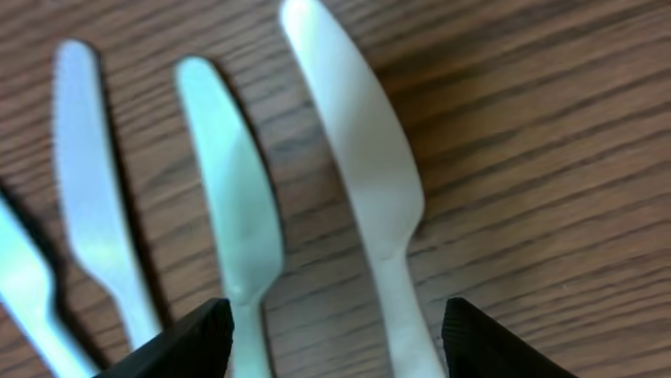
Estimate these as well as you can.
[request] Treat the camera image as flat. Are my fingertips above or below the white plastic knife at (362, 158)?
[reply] The fingertips appear below the white plastic knife at (362, 158) in the camera image.
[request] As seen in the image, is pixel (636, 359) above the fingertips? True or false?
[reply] False.
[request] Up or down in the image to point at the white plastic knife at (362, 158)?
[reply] Direction: up.
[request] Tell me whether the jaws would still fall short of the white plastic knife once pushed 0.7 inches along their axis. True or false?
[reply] True.
